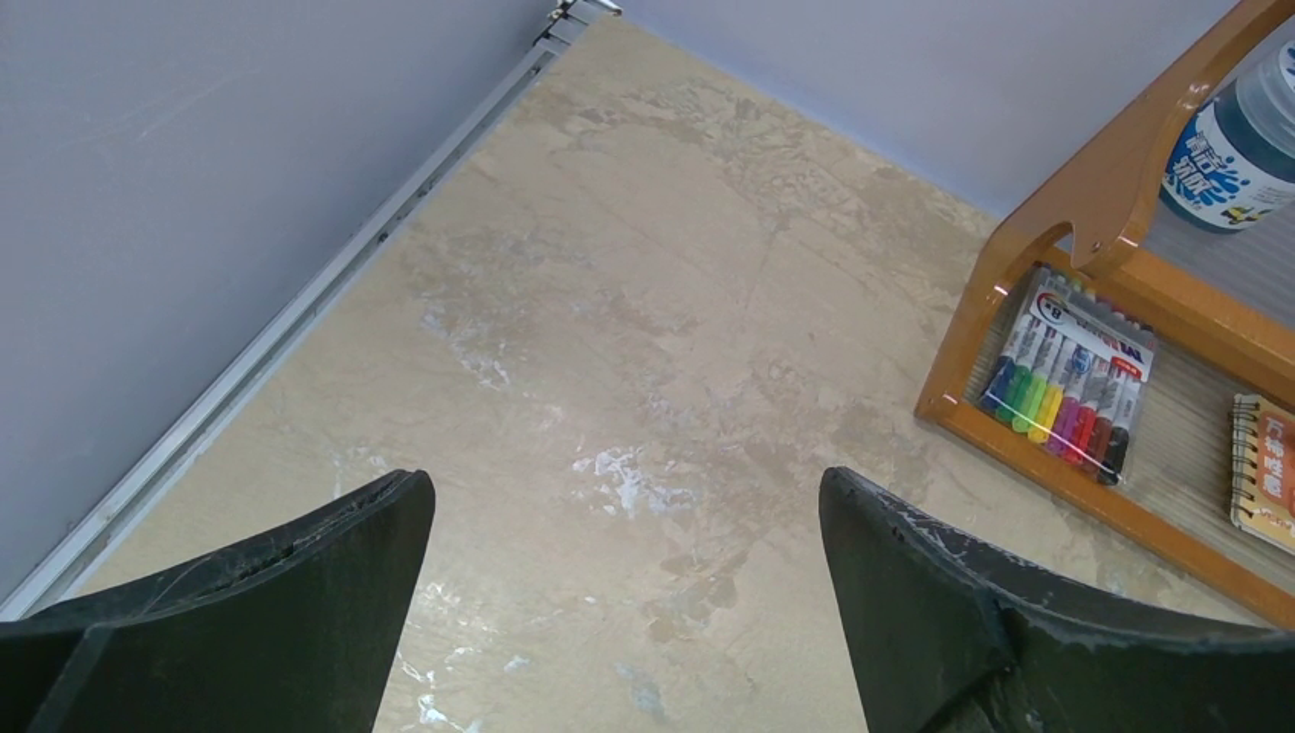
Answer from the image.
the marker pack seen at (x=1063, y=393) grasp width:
10 centimetres.
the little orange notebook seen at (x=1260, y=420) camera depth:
46 centimetres.
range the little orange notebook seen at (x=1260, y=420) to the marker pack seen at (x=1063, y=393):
16 centimetres.
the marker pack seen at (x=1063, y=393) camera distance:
44 centimetres.
